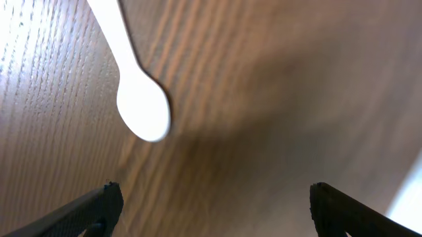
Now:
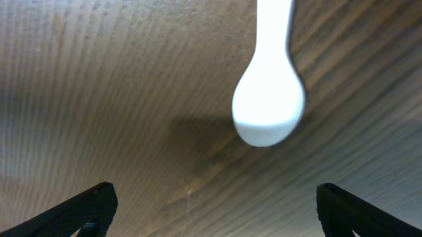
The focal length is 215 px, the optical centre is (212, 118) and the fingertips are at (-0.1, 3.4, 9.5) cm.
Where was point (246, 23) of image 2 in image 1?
[108, 58]
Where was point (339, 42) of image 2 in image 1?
[170, 55]
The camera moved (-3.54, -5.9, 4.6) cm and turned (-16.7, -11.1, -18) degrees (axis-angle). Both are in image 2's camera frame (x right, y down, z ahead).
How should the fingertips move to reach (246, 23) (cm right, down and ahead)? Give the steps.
Match in image 1: (108, 58)
Lens distortion: small
Without the rotation = (108, 58) rotated by (16.7, 11.1, 18) degrees = (179, -37)
Parallax in x = 179 - 246 = -67 px
Pixels from centre = 179 - 212 = -33 px
Depth = (focal length * move right - pixels from centre * move ahead) / parallax = (215 * (-3.54) - (-33) * 4.6) / (-67) = (-761.1 - (-151.8)) / (-67) = -609.3 / (-67) = 9.1 cm
Right of the camera = (x - centre x) * depth / focal length = (246 - 212) * 9.1 / 215 = 1.4 cm
Down from the camera = (y - centre y) * depth / focal length = (23 - 118) * 9.1 / 215 = -4.0 cm
From the fingertips = (right, down, depth) - fingertips = (1.4, -4.0, 9.1) - (-0.1, 3.4, 9.5) = (1.5, -7.4, -0.4) cm
Between the fingers? no
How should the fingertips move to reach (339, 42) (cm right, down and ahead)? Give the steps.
Match in image 1: (170, 55)
Lens distortion: small
Without the rotation = (170, 55) rotated by (16.7, 11.1, 18) degrees = (244, -25)
Parallax in x = 244 - 339 = -95 px
Pixels from centre = 244 - 212 = 32 px
Depth = (focal length * move right - pixels from centre * move ahead) / parallax = (215 * (-3.54) - 32 * 4.6) / (-95) = (-761.1 - 147.2) / (-95) = -908.3 / (-95) = 9.6 cm
Right of the camera = (x - centre x) * depth / focal length = (339 - 212) * 9.6 / 215 = 5.7 cm
Down from the camera = (y - centre y) * depth / focal length = (42 - 118) * 9.6 / 215 = -3.4 cm
From the fingertips = (right, down, depth) - fingertips = (5.7, -3.4, 9.6) - (-0.1, 3.4, 9.5) = (5.8, -6.8, 0.1) cm
Between the fingers? no
